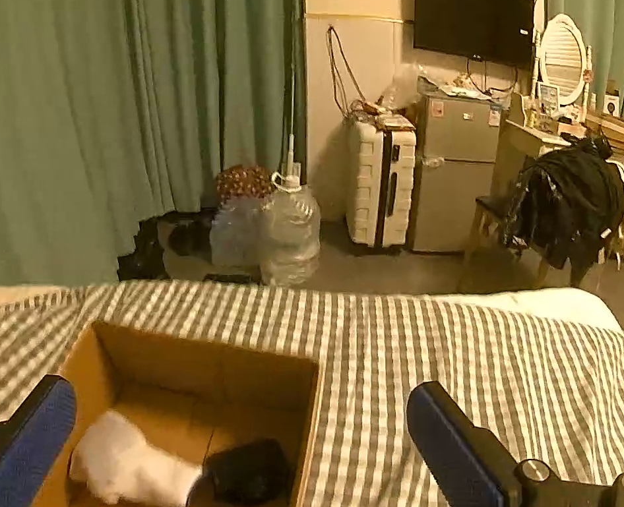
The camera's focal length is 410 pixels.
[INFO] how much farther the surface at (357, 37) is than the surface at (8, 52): 40in
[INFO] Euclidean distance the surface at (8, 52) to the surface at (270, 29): 53in
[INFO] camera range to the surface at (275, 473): 12in
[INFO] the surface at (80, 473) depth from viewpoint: 11in
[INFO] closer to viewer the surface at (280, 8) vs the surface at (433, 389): the surface at (433, 389)
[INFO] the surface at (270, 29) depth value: 74in
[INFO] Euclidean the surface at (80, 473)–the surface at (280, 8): 84in
